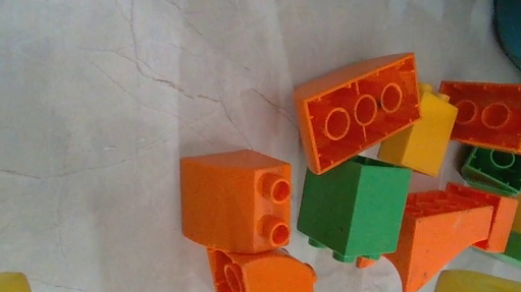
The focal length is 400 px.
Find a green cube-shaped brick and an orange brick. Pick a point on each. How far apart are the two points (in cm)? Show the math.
Green cube-shaped brick: pixel (353, 203), depth ≈ 16.0 cm
Orange brick: pixel (364, 102), depth ≈ 17.0 cm
Difference in the image plane ≈ 4.3 cm
Depth difference = 17.0 - 16.0 = 1.0 cm
Straight-line distance = √(difference in the image plane² + depth difference²) = √(4.3² + 1.0²) = 4.4 cm
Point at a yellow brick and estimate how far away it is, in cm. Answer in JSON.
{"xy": [419, 146], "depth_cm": 19.8}
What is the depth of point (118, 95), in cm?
13.9
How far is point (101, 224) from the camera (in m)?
0.143
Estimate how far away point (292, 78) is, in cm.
17.3
